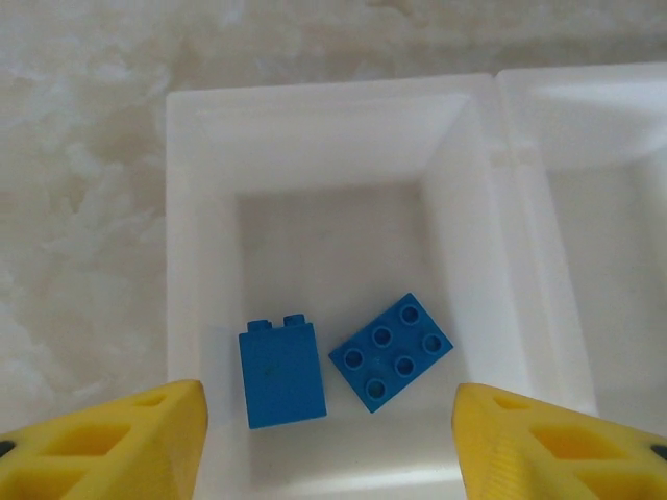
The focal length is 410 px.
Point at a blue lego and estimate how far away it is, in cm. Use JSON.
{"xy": [401, 343], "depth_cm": 18.3}
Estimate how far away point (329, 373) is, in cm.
20.0
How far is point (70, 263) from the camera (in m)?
0.211
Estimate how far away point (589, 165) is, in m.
0.221
